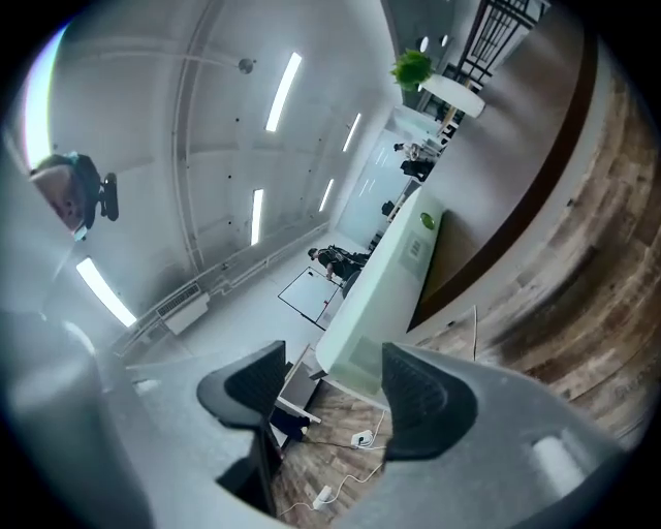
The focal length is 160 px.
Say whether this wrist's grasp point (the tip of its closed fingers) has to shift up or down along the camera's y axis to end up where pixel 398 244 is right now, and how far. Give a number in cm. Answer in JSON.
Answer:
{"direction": "up", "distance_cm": 8.0}

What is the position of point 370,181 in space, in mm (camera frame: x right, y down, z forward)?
(1387, -3005, 5084)

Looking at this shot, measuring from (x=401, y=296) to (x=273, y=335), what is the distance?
3701 millimetres

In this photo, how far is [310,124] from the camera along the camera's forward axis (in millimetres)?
3348

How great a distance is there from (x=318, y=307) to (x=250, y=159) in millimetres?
3443

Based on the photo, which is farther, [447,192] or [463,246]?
[447,192]

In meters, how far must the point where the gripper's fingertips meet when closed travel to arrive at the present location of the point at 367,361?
0.066

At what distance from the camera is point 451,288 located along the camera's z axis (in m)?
0.152

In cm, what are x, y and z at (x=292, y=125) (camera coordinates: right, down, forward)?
(-92.0, -335.7, 294.4)

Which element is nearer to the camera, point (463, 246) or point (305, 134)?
point (463, 246)

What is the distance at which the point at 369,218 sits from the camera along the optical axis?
18.753 feet

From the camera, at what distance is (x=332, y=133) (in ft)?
14.188

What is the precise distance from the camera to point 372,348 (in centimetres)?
14.3

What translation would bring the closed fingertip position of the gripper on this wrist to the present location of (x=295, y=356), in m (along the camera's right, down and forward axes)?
(-0.764, 1.938, 2.979)

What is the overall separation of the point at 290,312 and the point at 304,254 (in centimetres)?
219.8

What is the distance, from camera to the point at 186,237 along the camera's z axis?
2.043m

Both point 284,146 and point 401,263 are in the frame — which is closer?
point 401,263

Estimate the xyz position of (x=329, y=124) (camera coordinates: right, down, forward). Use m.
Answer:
(-0.040, -4.448, 3.933)

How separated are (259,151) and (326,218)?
408.3 cm

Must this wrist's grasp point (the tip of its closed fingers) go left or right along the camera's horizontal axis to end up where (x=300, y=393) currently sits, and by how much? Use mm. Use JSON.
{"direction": "left", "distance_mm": 618}

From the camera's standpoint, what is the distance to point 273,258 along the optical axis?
14.095 feet

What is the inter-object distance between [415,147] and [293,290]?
4.869 meters

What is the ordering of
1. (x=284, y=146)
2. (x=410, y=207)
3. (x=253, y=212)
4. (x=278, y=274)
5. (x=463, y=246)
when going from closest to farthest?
1. (x=463, y=246)
2. (x=410, y=207)
3. (x=253, y=212)
4. (x=284, y=146)
5. (x=278, y=274)

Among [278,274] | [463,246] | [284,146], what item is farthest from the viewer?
[278,274]

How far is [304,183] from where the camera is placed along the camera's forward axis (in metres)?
5.032

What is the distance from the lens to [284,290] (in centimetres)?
313.9

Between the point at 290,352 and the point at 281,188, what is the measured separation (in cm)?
434.6
